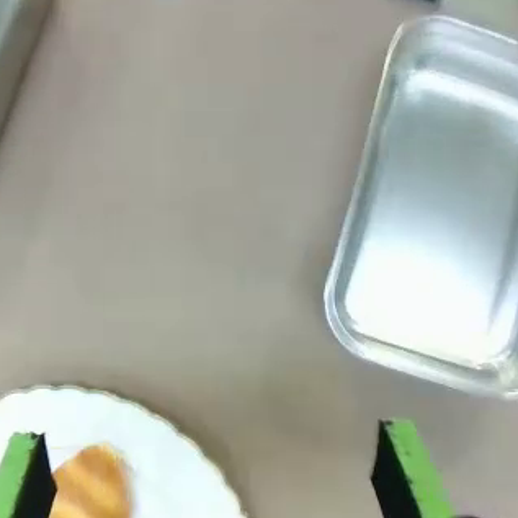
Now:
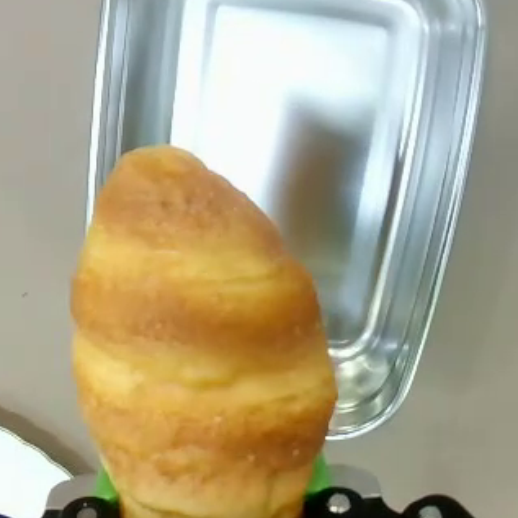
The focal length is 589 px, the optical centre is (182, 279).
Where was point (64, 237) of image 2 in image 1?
[269, 248]
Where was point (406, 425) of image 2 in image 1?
[517, 442]
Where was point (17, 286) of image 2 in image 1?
[210, 287]
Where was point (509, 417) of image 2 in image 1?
out of view
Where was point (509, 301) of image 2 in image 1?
out of view
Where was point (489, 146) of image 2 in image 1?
out of view
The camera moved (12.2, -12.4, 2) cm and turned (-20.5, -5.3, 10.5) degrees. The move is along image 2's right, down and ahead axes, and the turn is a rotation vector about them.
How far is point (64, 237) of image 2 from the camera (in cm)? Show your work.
In image 1: (269, 248)
Lens distortion: small
Without the rotation = (269, 248) rotated by (20.5, 5.3, -10.5) degrees = (308, -2)
Parallax in x = 308 - 64 = 244 px
Pixels from centre = 308 - 182 = 126 px
Depth = (focal length × move right - pixels from centre × move ahead) / parallax = (589 × 12.2 - 126 × 2) / 244 = (7185.8 - 252) / 244 = 6933.8 / 244 = 28.4 cm
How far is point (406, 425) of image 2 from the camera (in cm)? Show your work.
In image 1: (517, 442)
Lens distortion: too large to triangulate
Depth ≈ 27.2 cm
